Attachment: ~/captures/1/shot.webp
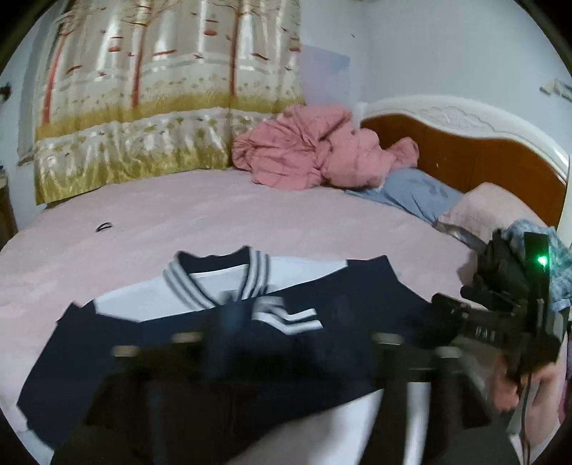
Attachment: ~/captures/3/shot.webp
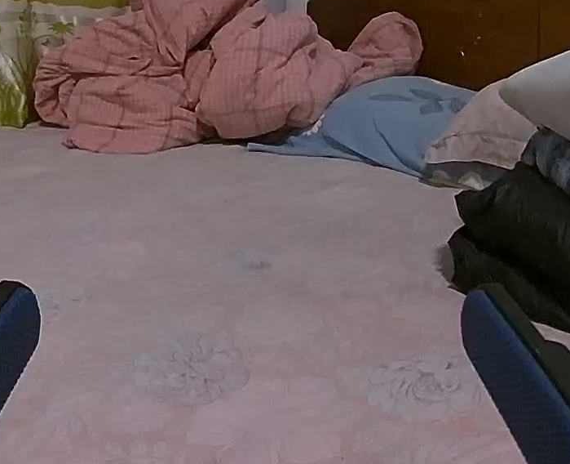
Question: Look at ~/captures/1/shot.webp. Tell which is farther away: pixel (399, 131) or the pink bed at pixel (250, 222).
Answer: Pixel (399, 131).

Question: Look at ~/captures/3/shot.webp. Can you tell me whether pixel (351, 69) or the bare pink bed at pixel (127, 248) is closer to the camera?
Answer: The bare pink bed at pixel (127, 248).

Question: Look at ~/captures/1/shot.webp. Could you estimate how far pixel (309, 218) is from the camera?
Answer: 60.3 cm.

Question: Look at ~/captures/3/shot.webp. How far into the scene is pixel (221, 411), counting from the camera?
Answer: 25.9 cm.

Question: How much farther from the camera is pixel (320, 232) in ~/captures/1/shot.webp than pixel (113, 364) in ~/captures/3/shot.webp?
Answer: 23.6 cm.

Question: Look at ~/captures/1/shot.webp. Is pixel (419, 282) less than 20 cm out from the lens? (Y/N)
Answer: N.

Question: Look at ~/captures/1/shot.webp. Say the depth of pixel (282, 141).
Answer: 92.5 cm.

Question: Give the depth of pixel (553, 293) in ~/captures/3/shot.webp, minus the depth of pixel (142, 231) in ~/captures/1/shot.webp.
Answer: -15.2 cm.

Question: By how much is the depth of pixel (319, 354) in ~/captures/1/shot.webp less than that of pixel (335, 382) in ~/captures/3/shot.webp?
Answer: 5.6 cm.

